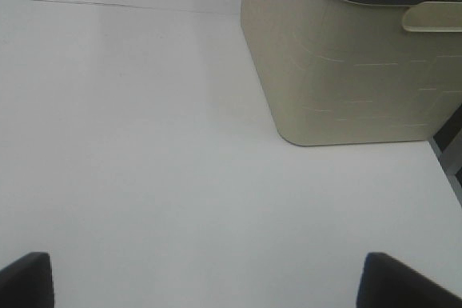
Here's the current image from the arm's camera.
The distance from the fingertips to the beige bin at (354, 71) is 345 millimeters.
